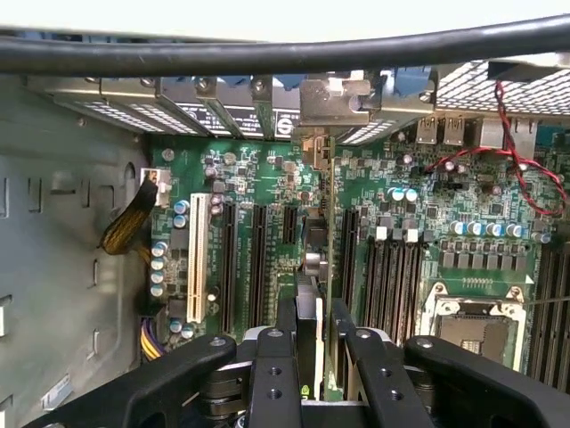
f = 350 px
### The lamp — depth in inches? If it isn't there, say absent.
absent

### Find the motherboard and give the pixel. If it isn't there, say absent.
(x=427, y=214)

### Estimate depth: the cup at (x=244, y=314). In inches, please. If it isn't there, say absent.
absent

### Give the pixel coordinates of a CPU socket. If it isn't there, say absent.
(x=472, y=325)

